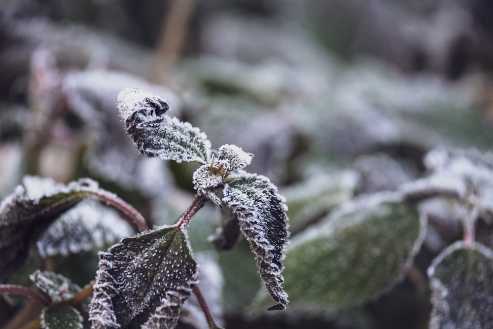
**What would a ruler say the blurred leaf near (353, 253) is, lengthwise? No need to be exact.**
Approximately 0.06m

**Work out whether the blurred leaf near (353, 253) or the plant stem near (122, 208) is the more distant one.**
The blurred leaf

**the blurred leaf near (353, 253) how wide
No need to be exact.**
Approximately 0.03m

